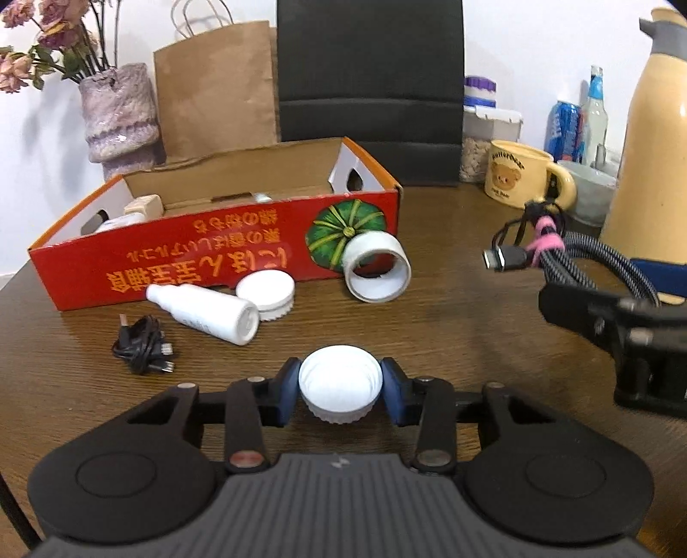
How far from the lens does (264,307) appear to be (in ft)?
0.669

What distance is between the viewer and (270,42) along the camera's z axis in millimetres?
366

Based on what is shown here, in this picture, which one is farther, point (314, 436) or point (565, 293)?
point (314, 436)

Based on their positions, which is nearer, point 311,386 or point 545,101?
point 311,386

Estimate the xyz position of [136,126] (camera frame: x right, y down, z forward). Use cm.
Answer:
(-32.0, -24.9, 37.6)

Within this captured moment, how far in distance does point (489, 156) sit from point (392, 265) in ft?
0.945

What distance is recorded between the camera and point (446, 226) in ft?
1.084

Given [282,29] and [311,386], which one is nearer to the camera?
[311,386]

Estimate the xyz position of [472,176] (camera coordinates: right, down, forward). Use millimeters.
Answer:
(202, -172, 449)

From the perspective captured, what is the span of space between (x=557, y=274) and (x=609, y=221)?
0.254 metres

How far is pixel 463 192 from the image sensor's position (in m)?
0.423

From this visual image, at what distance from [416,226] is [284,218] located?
16.7 centimetres

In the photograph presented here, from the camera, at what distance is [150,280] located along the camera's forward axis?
8.76 inches

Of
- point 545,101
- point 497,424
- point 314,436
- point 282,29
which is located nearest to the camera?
point 497,424

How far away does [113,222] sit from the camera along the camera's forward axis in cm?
27.3

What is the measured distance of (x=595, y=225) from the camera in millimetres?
342

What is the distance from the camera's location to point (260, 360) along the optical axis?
0.609ft

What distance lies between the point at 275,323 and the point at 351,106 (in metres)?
0.319

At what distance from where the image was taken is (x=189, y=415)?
77mm

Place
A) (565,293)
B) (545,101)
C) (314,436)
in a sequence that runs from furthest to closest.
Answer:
1. (545,101)
2. (314,436)
3. (565,293)

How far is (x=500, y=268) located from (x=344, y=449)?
11.2 centimetres

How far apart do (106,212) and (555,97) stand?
0.788 m

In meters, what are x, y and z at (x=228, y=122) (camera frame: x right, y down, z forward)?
(-0.170, -0.245, 0.413)
